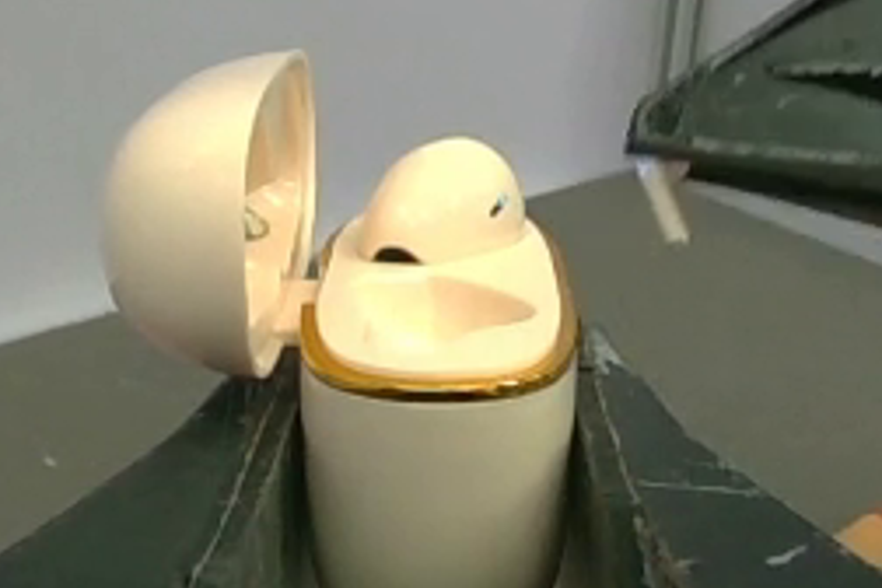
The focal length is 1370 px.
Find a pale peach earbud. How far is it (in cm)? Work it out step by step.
Position in the image: (449, 204)
Edge pixels: (366, 220), (515, 182)
Size in pixels = √((515 - 366)² + (220 - 182)²) = 154 px
Actual size ≈ 1.5 cm
Depth = focal length · actual size / size in pixels = 1370 · 1.5 / 154 = 13.3 cm
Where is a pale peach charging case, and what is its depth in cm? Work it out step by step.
Position in the image: (439, 369)
Edge pixels: (197, 78), (551, 586)
Size in pixels = √((551 - 197)² + (586 - 78)²) = 619 px
Actual size ≈ 5.7 cm
Depth = focal length · actual size / size in pixels = 1370 · 5.7 / 619 = 12.6 cm
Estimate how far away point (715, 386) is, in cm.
73.1
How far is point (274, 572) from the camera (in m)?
0.097
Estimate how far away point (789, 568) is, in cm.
8.4
